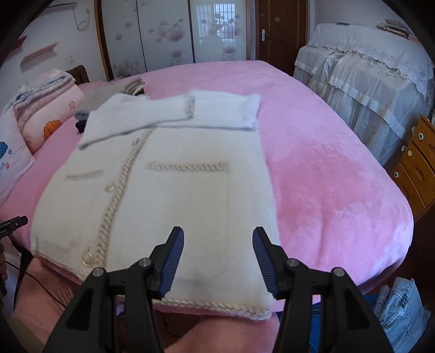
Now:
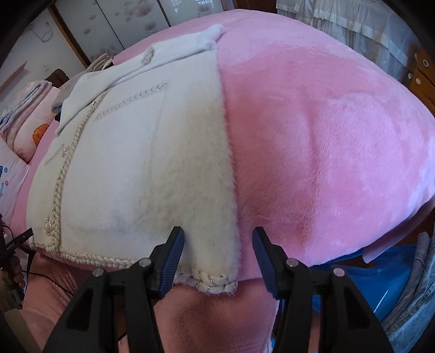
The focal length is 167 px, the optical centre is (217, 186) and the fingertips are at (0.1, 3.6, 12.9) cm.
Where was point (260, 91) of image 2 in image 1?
[297, 196]
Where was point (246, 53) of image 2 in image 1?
[285, 146]
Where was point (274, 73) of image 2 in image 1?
[305, 177]
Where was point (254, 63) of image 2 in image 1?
[291, 161]
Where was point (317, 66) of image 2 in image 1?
[333, 174]
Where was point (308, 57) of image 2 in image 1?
[327, 162]
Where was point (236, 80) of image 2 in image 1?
[280, 179]
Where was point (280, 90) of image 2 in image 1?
[309, 198]
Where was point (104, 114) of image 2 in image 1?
[161, 168]
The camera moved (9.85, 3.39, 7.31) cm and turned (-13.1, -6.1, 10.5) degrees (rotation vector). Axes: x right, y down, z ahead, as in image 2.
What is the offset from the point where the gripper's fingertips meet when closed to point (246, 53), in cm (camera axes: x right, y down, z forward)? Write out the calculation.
In image 1: (285, 146)
Lens distortion: noticeable, but triangulation still works here
With the camera's turn undone = (285, 146) rotated by (13.1, 6.1, -10.5) degrees = (301, 83)
Parallax in x = 301 − 246 = 55 px
Pixels from centre = 301 − 217 = 84 px
Depth = (focal length × move right − pixels from centre × move ahead) ÷ parallax = (167 × 9.85 − 84 × 7.31) ÷ 55 = (1644.95 − 614.04) ÷ 55 = 1030.91 ÷ 55 = 18.7 cm
Right of the camera ≈ 4.4 cm
Down from the camera ≈ -20.1 cm
From the fingertips = (right, down, depth) − fingertips = (4.4, -20.1, 18.7) − (0.1, 3.6, 12.9) = (4.3, -23.7, 5.8) cm
Between the fingers? no
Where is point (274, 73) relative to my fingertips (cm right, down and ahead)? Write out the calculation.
In image 1: (305, 177)
Lens distortion: noticeable, but triangulation still works here
With the camera's turn undone = (305, 177) rotated by (13.1, 6.1, -10.5) degrees = (327, 116)
Parallax in x = 327 − 274 = 53 px
Pixels from centre = 327 − 217 = 110 px
Depth = (focal length × move right − pixels from centre × move ahead) ÷ parallax = (167 × 9.85 − 110 × 7.31) ÷ 53 = (1644.95 − 804.1) ÷ 53 = 840.85 ÷ 53 = 15.9 cm
Right of the camera ≈ 6.8 cm
Down from the camera ≈ -13.8 cm
From the fingertips = (right, down, depth) − fingertips = (6.8, -13.8, 15.9) − (0.1, 3.6, 12.9) = (6.7, -17.4, 3.0) cm
Between the fingers? no
